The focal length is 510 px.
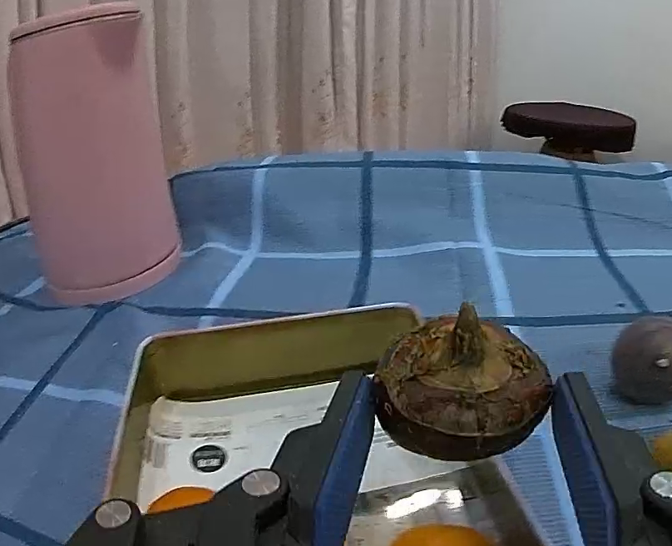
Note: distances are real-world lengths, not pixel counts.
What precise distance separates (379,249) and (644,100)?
238.6cm

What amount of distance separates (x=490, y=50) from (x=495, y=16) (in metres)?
0.190

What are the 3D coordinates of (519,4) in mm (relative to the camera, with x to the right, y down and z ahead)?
(892, -1408, 2276)

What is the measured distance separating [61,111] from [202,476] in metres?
0.274

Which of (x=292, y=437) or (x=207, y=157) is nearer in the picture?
(x=292, y=437)

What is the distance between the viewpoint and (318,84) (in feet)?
4.691

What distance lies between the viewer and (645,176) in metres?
0.445

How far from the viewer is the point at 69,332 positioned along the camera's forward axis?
34.9 centimetres

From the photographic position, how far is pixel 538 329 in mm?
314

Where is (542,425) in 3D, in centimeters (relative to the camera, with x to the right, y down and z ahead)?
(10.1, 7.9, 23.5)

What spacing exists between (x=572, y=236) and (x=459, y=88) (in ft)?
6.635

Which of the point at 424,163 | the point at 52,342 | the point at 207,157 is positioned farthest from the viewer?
the point at 207,157

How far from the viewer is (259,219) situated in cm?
47.6

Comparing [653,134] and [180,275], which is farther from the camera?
[653,134]

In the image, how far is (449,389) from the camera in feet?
0.343

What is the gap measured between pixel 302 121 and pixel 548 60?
1590 millimetres

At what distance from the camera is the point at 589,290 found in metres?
0.351

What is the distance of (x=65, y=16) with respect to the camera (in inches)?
11.70

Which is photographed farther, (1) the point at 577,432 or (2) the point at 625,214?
(2) the point at 625,214

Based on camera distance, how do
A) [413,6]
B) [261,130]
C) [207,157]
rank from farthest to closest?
[413,6] → [261,130] → [207,157]

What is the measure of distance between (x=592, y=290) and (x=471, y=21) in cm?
221.2

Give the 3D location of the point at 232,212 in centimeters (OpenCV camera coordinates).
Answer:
(-10.1, -5.6, 48.5)

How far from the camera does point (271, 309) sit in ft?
1.190
